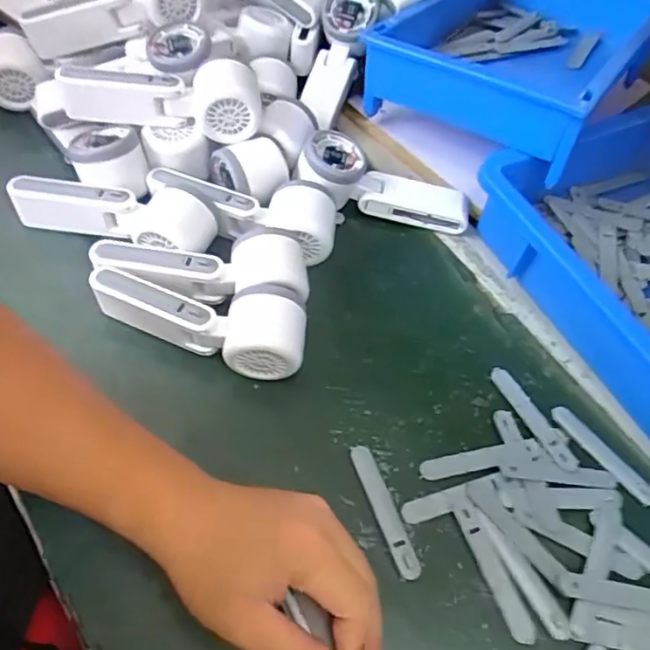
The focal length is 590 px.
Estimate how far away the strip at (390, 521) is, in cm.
41.9
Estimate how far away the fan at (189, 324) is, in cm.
46.3
